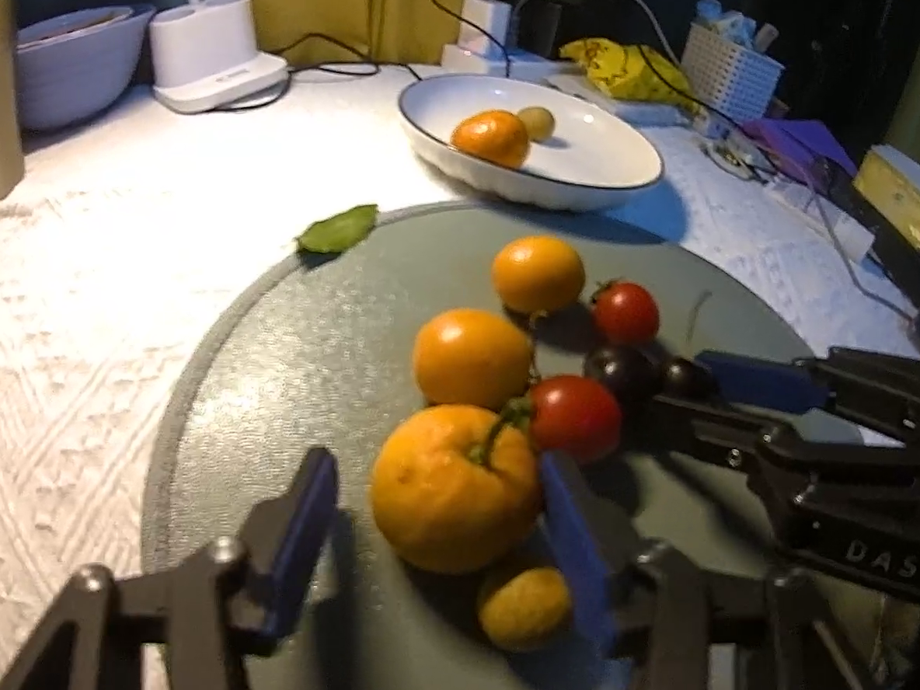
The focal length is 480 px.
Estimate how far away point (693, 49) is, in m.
0.433
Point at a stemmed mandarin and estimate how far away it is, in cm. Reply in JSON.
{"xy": [454, 489], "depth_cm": 10.0}
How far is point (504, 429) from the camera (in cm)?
11.0
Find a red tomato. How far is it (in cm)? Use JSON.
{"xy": [575, 419], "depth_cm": 13.0}
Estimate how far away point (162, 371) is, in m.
0.149
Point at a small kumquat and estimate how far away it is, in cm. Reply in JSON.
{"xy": [524, 606], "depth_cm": 9.7}
